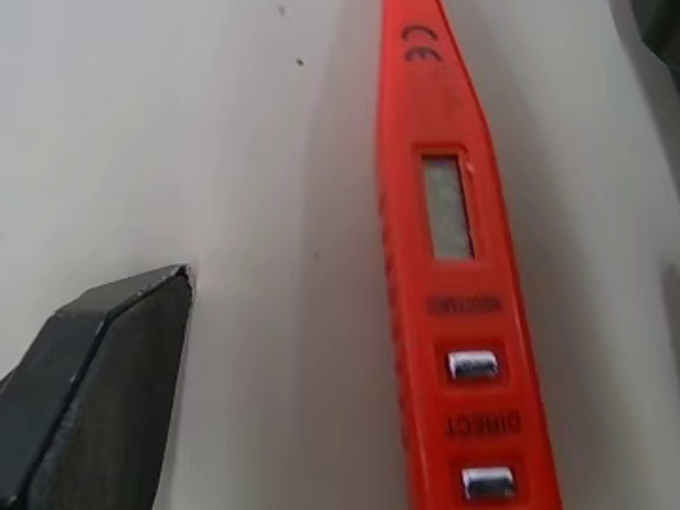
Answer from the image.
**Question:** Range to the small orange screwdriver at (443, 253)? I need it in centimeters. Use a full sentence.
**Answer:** The image puts the small orange screwdriver at (443, 253) at a depth of 9.8 centimetres.

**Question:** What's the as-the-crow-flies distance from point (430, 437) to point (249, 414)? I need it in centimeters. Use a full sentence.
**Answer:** Taking depth into account, point (430, 437) and point (249, 414) are 2.5 centimetres apart.

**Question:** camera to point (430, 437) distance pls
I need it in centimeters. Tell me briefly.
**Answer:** The z-distance from the camera to point (430, 437) is 8.8 centimetres.

